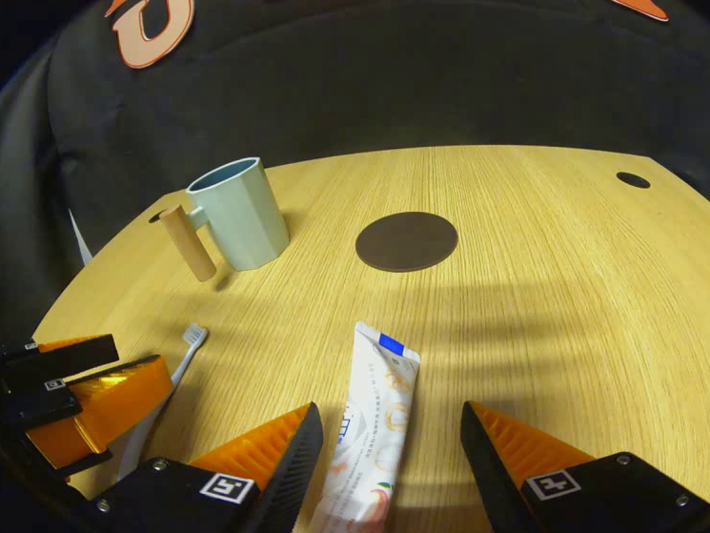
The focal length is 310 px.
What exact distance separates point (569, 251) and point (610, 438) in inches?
6.81

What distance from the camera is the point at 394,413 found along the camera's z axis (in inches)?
4.83

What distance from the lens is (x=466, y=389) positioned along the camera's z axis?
0.481ft

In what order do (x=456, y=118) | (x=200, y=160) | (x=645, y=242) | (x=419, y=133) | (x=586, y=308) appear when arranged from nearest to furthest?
(x=586, y=308) < (x=645, y=242) < (x=456, y=118) < (x=419, y=133) < (x=200, y=160)

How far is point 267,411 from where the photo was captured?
16.3 cm

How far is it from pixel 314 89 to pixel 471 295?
43.9cm

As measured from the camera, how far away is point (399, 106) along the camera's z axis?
0.416 meters

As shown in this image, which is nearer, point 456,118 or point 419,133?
point 456,118

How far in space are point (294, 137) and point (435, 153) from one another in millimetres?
249

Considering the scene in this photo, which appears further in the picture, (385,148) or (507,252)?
(385,148)

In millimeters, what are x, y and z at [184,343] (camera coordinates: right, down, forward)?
(-151, 73, 228)

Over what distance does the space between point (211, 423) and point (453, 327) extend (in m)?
0.178

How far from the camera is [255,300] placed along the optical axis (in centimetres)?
25.0

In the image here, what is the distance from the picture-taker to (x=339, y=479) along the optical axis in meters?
0.104

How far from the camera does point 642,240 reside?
191 mm

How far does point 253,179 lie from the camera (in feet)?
0.803

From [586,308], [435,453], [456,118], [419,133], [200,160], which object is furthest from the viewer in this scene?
[200,160]

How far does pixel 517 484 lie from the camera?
0.059m

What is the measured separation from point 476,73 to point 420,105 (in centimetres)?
10.7

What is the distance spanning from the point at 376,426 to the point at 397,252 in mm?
167

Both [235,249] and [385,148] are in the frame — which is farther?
[385,148]

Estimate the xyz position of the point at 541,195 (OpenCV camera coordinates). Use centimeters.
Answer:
(20.2, -9.2, 28.2)

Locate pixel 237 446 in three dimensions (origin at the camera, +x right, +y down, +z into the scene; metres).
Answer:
(-0.049, 0.079, 0.095)
